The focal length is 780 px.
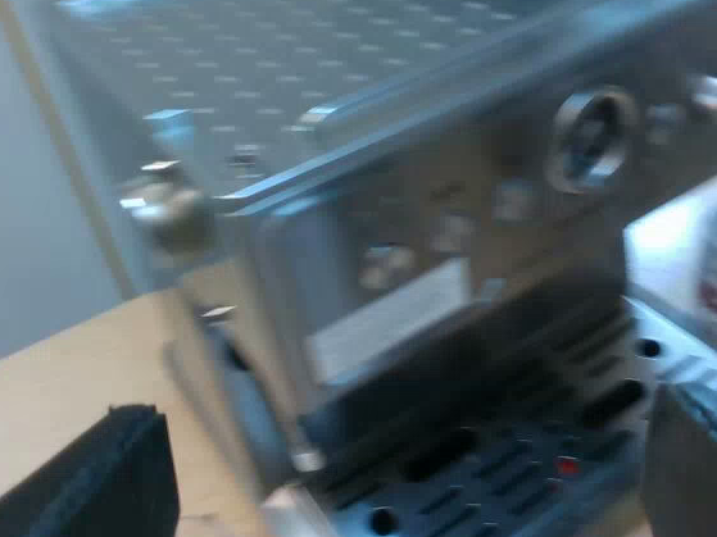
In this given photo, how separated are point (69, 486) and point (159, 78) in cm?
25.4

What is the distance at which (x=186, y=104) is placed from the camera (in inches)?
11.74

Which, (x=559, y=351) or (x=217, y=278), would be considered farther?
(x=559, y=351)

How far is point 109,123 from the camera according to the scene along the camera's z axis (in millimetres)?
343

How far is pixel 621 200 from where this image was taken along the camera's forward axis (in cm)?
33.0

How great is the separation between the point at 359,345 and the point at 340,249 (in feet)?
0.149

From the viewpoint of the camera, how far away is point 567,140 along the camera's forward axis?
291 mm

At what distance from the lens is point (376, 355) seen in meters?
0.294

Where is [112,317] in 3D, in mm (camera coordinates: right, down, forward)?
(-221, 44, 713)

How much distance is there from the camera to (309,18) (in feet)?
1.137

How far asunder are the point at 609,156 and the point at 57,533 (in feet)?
0.891

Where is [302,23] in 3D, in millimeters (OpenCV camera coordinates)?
(-24, -107, 343)

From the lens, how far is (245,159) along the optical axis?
0.849 ft

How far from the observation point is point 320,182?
9.52 inches

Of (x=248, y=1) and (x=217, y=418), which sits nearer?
(x=248, y=1)

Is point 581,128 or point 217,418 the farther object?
point 217,418

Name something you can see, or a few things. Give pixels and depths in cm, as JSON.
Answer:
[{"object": "espresso machine", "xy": [391, 206], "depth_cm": 26.0}]

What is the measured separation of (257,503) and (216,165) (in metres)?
0.287
